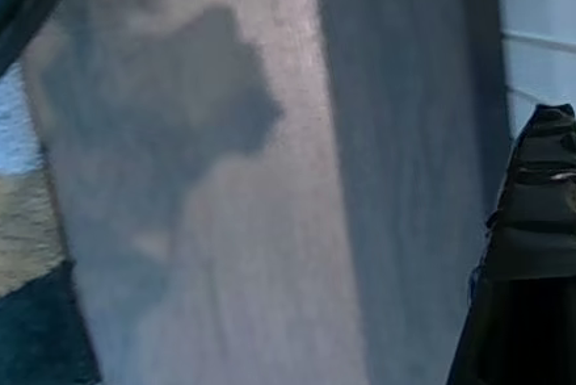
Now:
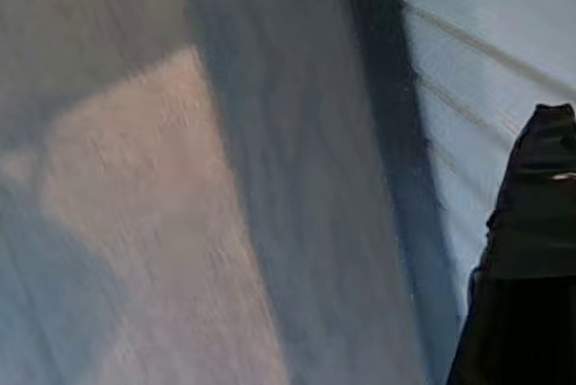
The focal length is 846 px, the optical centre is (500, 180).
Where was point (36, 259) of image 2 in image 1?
[222, 224]
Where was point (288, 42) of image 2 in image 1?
[445, 67]
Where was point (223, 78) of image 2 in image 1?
[390, 91]
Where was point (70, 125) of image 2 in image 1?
[266, 115]
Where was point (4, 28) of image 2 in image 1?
[231, 32]
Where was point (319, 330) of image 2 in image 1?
[439, 324]
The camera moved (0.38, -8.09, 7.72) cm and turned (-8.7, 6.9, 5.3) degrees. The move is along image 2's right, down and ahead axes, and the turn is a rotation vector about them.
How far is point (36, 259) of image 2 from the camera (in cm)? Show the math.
Same point in image 1: (222, 224)
Lens distortion: small
With the camera's turn undone = (222, 224) rotated by (8.7, -6.9, -5.3) degrees = (103, 126)
Shift in y = 126 − 259 = -133 px
Pixels from centre = 126 − 180 = -54 px
Depth = (focal length × move down − pixels from centre × move ahead) ÷ shift = (846 × (-8.09) − (-54) × 7.72) ÷ (-133) = (-6844.14 − (-416.88)) ÷ (-133) = -6427.26 ÷ (-133) = 48.3 cm
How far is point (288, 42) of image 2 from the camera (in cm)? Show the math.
Same point in image 1: (445, 67)
Lens distortion: small
With the camera's turn undone = (445, 67) rotated by (8.7, -6.9, -5.3) degrees = (321, -60)
Shift in y = -60 − 42 = -102 px
Pixels from centre = -60 − 180 = -240 px
Depth = (focal length × move down − pixels from centre × move ahead) ÷ shift = (846 × (-8.09) − (-240) × 7.72) ÷ (-102) = (-6844.14 − (-1852.8)) ÷ (-102) = -4991.34 ÷ (-102) = 48.9 cm
